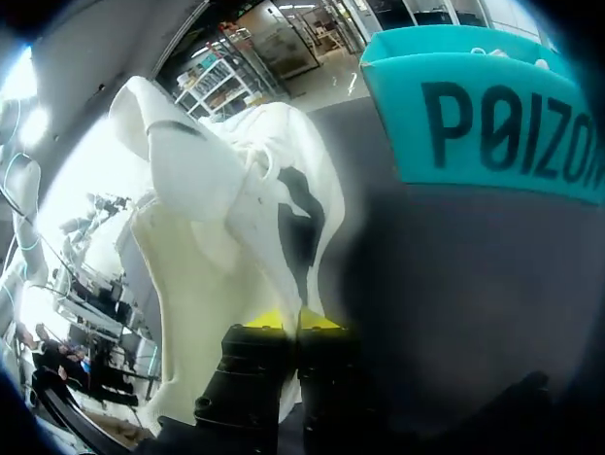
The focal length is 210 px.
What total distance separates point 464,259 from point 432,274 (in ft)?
0.128

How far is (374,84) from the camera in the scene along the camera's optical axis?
0.144 metres

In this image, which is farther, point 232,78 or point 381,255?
point 232,78

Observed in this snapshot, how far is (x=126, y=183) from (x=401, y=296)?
4615 millimetres

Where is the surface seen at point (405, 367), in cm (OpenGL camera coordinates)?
(9.3, -12.2, -13.4)

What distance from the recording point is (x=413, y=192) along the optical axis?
0.736ft

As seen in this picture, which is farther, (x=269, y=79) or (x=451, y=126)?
(x=269, y=79)

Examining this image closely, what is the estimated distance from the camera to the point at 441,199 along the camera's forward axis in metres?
0.198

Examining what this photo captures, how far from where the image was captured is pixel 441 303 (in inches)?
5.81

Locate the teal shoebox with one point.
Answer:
[495,131]

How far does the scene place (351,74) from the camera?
268.5cm

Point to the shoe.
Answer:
[233, 219]

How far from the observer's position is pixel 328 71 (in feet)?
10.995

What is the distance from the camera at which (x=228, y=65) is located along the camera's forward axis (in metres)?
2.307

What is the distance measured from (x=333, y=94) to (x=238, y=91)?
5.331ft

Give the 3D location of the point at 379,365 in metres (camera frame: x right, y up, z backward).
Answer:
(0.071, -0.124, -0.146)

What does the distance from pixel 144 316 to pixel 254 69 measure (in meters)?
3.543

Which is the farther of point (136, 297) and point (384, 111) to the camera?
point (136, 297)

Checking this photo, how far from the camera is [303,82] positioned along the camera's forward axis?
12.059ft
